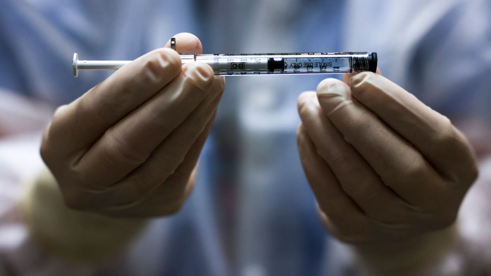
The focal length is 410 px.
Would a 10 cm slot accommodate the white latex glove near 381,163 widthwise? Yes.
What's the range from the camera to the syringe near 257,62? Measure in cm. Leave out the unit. 16.2
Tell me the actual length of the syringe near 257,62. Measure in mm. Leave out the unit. 120
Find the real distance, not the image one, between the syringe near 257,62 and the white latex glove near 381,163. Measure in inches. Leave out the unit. 2.4
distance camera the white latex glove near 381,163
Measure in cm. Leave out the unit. 15.5
